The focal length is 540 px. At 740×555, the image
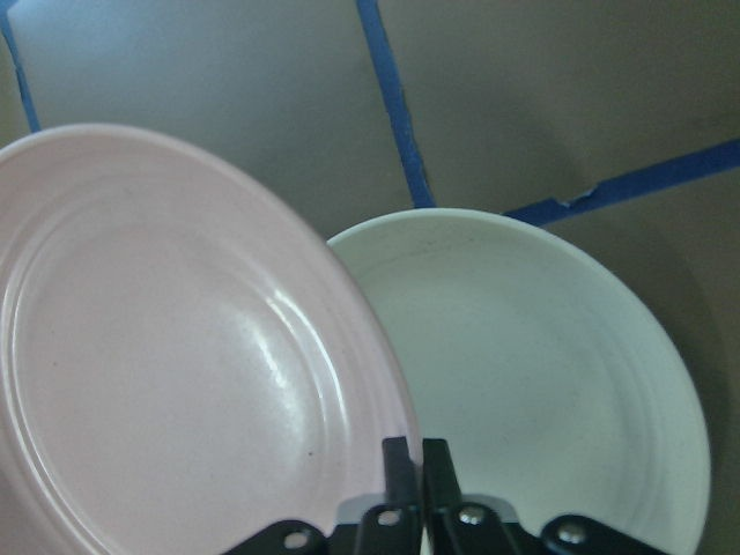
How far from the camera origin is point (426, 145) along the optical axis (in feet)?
0.790

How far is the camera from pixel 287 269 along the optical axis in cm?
16.2

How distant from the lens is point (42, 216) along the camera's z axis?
18.0 centimetres

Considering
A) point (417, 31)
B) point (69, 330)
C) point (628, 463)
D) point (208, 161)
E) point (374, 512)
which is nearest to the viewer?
point (374, 512)

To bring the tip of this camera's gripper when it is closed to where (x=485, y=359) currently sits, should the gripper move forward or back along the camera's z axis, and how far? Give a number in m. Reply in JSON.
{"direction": "forward", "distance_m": 0.073}

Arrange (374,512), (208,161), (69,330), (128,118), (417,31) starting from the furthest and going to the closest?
(128,118) → (417,31) → (69,330) → (208,161) → (374,512)

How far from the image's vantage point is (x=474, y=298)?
230mm

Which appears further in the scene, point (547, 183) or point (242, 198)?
point (547, 183)

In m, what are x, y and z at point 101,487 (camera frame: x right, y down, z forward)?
(-0.099, 0.075, 0.194)

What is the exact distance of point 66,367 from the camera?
190mm

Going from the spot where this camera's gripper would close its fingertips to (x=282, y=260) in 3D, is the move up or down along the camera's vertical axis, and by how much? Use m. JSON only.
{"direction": "up", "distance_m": 0.063}

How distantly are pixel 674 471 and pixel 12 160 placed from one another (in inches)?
9.65

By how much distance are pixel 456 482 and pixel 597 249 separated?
12.6cm

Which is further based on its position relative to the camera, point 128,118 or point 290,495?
point 128,118

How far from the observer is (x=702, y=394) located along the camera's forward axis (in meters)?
0.206

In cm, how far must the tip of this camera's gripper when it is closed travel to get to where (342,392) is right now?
3.2

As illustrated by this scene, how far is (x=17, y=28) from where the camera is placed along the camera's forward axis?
13.66 inches

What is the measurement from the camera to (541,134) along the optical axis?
21.9 cm

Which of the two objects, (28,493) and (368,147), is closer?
(28,493)

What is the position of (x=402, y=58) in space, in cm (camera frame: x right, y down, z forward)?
(1.3, -9.9, 24.0)

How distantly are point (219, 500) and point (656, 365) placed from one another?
158 millimetres

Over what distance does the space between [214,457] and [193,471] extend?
0.034 ft

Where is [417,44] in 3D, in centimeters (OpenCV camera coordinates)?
(2.0, -10.4, 23.7)

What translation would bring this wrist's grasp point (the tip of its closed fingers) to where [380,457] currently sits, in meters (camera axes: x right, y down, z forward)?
(-0.010, -0.005, -0.002)

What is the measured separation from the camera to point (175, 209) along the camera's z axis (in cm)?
16.7

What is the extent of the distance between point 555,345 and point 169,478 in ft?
0.505

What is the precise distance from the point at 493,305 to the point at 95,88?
27.1 centimetres
